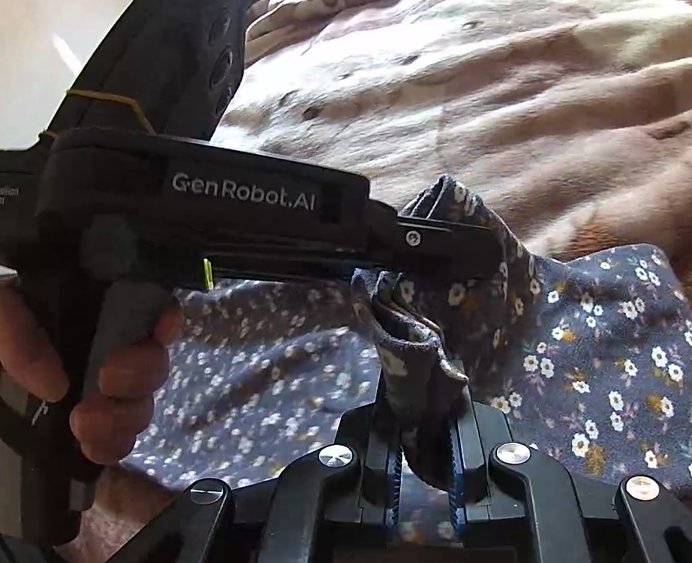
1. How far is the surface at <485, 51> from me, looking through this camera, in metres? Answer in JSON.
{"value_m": 0.393}
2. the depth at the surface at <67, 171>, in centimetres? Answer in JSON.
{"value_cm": 7.8}
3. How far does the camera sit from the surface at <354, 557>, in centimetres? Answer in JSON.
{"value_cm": 15.9}
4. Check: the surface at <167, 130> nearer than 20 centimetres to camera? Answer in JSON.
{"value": true}
